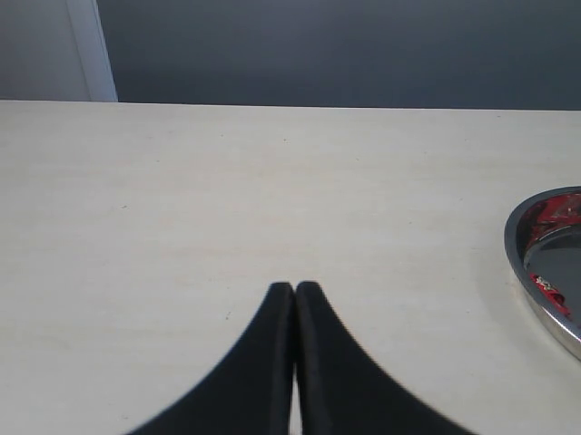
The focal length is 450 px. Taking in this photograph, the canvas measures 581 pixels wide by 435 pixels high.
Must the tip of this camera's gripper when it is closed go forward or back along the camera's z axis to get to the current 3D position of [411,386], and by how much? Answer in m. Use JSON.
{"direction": "forward", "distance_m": 0.174}

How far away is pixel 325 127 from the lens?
62.3cm

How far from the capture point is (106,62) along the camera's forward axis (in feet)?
2.857

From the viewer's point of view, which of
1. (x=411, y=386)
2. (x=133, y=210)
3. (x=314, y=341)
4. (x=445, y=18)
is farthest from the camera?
(x=445, y=18)

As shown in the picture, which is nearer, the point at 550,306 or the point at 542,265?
the point at 550,306

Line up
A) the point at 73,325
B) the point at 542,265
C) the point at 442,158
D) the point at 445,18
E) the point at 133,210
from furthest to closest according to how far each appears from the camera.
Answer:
the point at 445,18, the point at 442,158, the point at 133,210, the point at 542,265, the point at 73,325

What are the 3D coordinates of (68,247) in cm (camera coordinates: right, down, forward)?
(-19.8, 4.5, 40.6)

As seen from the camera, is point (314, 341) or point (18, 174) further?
point (18, 174)

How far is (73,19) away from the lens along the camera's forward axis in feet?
2.646

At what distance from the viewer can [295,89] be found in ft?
3.047

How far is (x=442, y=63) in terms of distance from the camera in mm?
907

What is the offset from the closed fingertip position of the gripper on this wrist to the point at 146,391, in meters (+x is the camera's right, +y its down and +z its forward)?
(-0.093, 0.093, 0.170)

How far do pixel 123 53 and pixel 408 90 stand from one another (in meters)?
0.584

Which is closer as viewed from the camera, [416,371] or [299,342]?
[299,342]

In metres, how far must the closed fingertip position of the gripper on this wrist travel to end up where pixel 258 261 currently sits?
0.281

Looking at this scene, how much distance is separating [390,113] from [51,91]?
653 mm

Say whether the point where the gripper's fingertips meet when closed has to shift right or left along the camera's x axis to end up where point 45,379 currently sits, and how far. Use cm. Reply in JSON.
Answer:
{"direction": "left", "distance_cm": 16.1}

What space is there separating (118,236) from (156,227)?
3.5 centimetres

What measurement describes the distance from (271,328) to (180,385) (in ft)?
0.773

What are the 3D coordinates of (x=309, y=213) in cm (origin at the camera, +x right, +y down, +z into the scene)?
(2.1, 1.7, 46.0)

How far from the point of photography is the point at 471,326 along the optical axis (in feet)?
1.133

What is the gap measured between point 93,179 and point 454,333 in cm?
39.7

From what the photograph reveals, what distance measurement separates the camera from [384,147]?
58.0 centimetres

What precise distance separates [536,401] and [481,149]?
35.8 cm

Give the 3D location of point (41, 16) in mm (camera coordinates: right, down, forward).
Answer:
(-436, -319, 795)

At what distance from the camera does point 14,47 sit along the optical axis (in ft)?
2.705

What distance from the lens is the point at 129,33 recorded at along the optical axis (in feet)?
2.856
